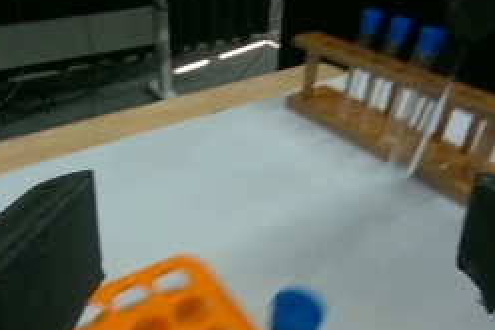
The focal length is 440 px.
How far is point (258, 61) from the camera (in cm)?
242.2
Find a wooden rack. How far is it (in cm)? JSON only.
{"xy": [452, 163], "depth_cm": 40.5}
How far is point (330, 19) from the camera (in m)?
1.32
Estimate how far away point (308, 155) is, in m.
0.43
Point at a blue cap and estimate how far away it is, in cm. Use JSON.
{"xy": [296, 305], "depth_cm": 13.4}
